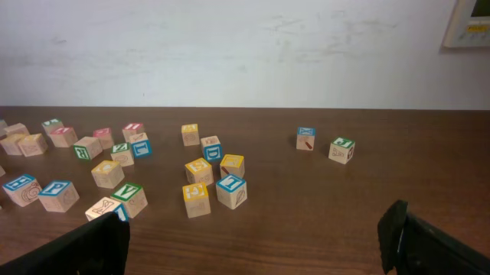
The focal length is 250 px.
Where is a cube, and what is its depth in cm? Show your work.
Location: (58, 195)
Edges: (50, 184), (68, 208)
Size in pixels = sqrt((68 - 50)^2 + (208 - 184)^2) = 30 px
Real size: about 4.2 cm
Distance from the camera = focal length * real size / size in pixels = 250 * 4.2 / 30 = 35.0 cm
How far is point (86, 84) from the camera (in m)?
0.656
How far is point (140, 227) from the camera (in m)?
0.313
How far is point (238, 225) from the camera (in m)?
0.309
